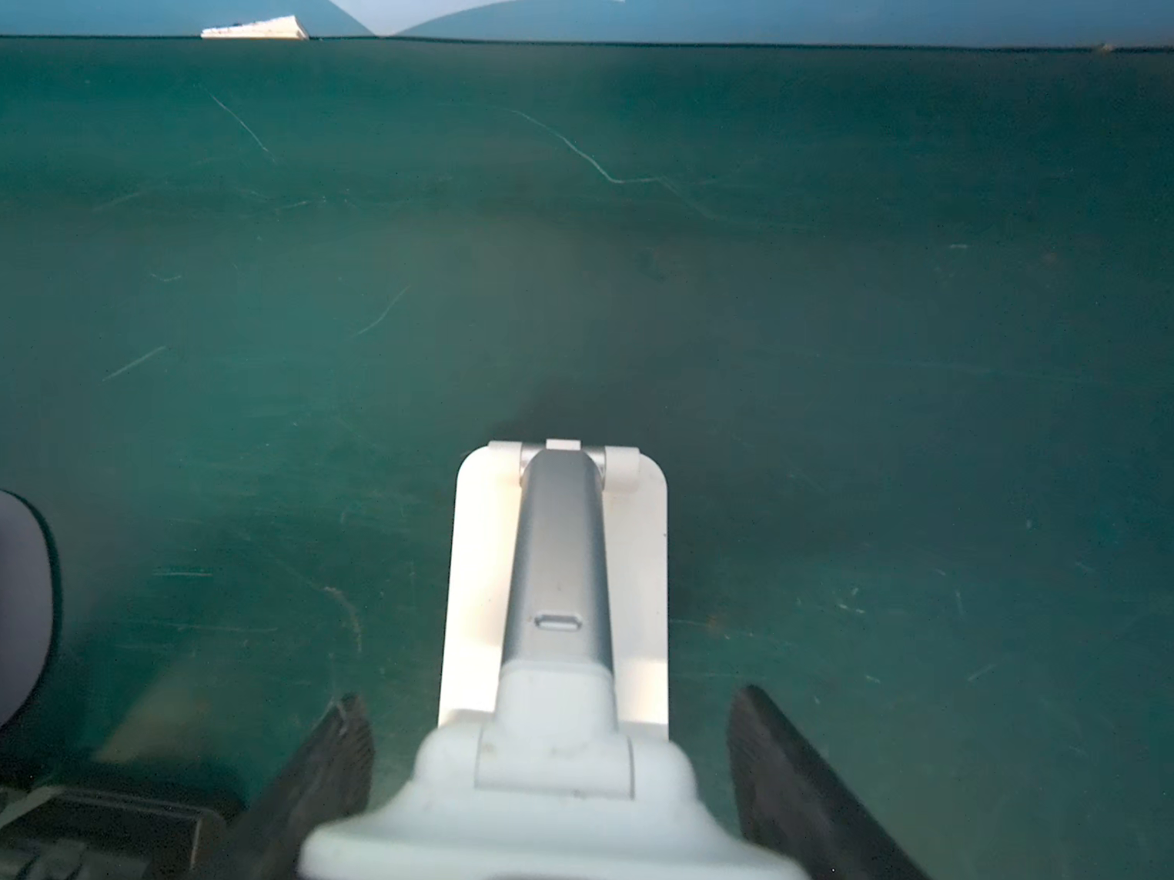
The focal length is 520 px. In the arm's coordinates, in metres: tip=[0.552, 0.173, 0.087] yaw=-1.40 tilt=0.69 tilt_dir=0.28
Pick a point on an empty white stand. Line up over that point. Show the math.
Empty white stand: at (555, 591)
Where the gripper would land: (531, 719)
Gap right in the image ≈ 0.005 m
Gap up in the image ≈ 0.021 m
Image right, in the arm's axes = (cos(yaw), sin(yaw)) = (cos(-1.40), sin(-1.40)) = (0.170, -0.985)
Image up, in the arm's axes = (-sin(yaw), cos(yaw)) = (0.985, 0.170)
Move = gap right * image right + gap up * image up = 0.005 * (0.170, -0.985) + 0.021 * (0.985, 0.170) = (0.022, -0.001) m
Goal = tip + move = (0.552, 0.173) + (0.022, -0.001) = (0.574, 0.172) m
Length of the move = sqrt(0.022^2 + (-0.001)^2) = 0.022 m
Lined up to begin with (within 0.02 m)? 0.022 >= 0.02, so no
